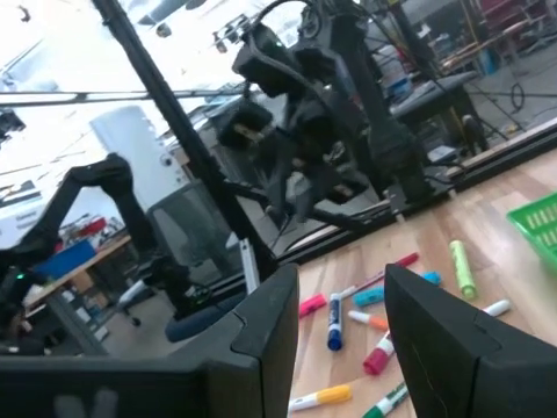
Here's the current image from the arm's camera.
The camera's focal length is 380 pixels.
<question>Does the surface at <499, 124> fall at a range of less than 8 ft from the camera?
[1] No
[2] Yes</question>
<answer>1</answer>
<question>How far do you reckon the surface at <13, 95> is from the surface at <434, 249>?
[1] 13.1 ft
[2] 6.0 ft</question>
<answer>1</answer>
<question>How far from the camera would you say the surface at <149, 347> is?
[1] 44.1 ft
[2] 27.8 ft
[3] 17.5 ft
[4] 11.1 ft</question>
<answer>4</answer>
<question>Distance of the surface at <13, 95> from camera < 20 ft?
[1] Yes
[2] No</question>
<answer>1</answer>
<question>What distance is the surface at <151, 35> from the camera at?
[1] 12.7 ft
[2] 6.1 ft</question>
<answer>1</answer>
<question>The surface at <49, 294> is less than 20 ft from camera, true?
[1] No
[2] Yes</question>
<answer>2</answer>
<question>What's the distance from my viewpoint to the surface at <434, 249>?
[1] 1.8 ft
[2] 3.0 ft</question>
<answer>1</answer>
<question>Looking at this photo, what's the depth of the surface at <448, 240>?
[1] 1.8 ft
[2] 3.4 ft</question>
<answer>1</answer>
